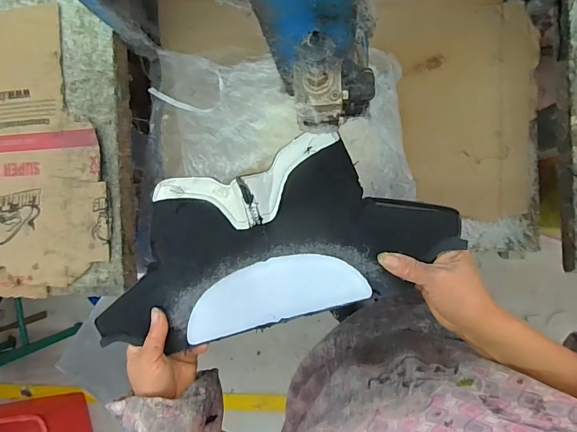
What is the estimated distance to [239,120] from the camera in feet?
2.218

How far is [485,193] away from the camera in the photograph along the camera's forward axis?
24.56 inches

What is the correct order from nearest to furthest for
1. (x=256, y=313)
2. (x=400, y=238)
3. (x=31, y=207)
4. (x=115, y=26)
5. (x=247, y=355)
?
(x=400, y=238) < (x=256, y=313) < (x=115, y=26) < (x=31, y=207) < (x=247, y=355)

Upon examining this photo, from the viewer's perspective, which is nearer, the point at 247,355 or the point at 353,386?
the point at 353,386

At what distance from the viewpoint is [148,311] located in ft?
1.302

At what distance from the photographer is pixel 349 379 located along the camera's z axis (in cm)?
41.9

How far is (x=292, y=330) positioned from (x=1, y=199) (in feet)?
3.077

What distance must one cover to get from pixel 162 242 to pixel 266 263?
11.9 cm

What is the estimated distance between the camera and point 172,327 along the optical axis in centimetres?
39.4

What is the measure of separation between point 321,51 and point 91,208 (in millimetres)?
523

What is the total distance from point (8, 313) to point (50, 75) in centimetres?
95.5

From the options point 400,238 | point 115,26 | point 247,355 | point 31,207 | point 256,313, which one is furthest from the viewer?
point 247,355

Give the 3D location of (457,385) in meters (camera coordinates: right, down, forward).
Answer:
(0.144, 0.145, 0.319)

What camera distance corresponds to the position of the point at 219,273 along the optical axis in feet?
1.312

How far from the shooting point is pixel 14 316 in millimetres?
1216

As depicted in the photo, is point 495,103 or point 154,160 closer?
point 495,103

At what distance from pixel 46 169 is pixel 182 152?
0.734ft

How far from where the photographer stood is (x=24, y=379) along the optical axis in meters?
1.380

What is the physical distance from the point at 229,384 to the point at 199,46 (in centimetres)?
107.5

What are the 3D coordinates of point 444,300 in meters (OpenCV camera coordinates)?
(0.139, 0.076, 0.335)

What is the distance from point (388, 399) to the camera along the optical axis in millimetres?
325

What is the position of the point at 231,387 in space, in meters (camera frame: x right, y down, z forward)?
(-0.200, 0.597, 1.285)

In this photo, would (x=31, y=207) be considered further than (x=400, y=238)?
Yes
